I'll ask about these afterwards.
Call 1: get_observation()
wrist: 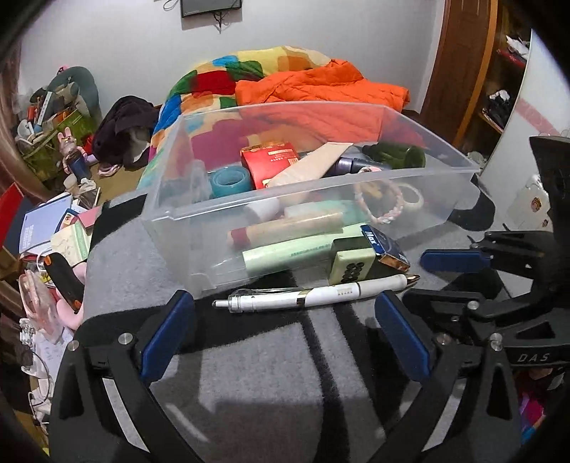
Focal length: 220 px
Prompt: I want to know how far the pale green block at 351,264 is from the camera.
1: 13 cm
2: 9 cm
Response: 1: 13 cm

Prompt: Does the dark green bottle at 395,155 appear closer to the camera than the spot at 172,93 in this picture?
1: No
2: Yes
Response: 2: Yes

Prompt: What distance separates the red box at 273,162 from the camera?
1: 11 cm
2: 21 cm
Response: 2: 21 cm

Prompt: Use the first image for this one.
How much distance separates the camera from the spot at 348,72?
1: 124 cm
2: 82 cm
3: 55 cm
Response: 3: 55 cm

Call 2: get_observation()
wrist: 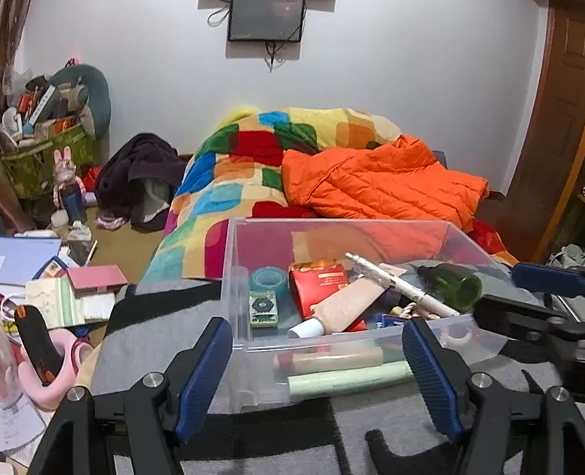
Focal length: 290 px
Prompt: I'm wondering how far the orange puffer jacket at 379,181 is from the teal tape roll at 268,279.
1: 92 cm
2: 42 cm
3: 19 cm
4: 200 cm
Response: 2: 42 cm

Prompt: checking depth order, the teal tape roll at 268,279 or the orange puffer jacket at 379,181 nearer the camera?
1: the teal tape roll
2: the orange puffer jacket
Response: 1: the teal tape roll

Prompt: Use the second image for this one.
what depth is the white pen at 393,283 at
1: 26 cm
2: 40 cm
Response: 1: 26 cm

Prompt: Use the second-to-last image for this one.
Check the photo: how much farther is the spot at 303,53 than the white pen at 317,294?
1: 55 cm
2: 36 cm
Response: 1: 55 cm

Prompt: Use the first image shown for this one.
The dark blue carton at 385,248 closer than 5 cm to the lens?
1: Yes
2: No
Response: 2: No

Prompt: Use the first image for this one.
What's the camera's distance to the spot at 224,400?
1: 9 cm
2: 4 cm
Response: 1: 9 cm

